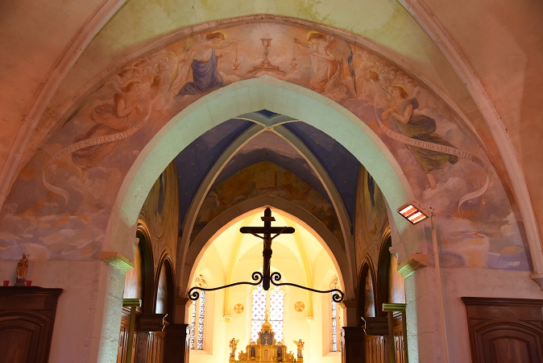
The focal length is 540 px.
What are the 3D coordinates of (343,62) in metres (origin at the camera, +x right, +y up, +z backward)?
(0.95, 1.57, -7.11)

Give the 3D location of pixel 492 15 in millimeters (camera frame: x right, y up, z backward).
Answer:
(2408, 1803, -5844)

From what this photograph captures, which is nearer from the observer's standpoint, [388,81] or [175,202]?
[388,81]

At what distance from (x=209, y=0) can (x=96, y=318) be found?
401 cm

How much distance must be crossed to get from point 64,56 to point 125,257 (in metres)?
2.44

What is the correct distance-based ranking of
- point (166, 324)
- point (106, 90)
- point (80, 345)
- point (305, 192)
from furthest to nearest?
point (305, 192) > point (166, 324) > point (106, 90) > point (80, 345)

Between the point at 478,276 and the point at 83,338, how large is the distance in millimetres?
4310

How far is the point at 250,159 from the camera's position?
13.1m

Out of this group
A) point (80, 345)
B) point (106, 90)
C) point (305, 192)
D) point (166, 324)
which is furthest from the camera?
point (305, 192)

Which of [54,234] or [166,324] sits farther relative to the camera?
[166,324]

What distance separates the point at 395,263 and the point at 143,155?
4.77 m

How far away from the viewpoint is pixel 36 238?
611 cm

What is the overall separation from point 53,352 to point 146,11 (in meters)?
4.10

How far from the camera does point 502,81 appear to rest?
6.22 metres

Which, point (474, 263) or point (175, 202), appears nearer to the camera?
point (474, 263)

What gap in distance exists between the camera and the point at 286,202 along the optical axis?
1331cm

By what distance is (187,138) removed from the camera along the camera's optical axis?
729 cm

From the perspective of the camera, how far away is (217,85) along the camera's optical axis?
7090mm

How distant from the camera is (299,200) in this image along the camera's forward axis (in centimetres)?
1333

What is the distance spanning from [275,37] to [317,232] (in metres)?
6.80

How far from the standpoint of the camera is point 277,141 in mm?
12227

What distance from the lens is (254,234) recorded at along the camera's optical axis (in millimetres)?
8711

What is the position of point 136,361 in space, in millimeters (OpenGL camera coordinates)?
(-2381, -3177, -9469)
